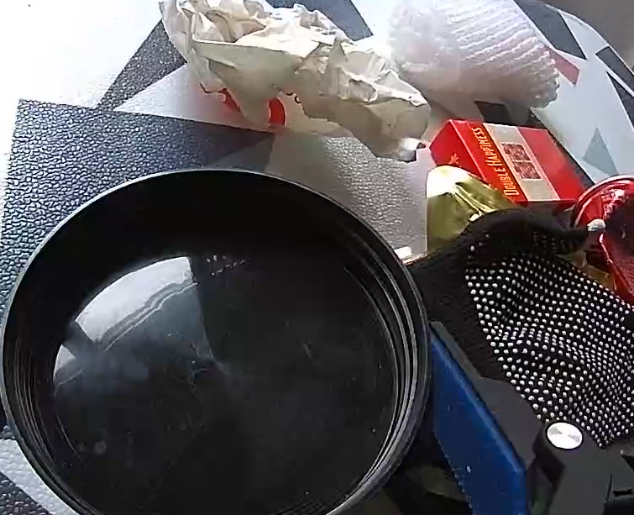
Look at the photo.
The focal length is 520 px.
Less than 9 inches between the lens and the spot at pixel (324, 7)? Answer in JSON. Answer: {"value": false}
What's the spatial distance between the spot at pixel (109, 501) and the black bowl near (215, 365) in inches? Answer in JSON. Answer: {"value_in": 1.7}
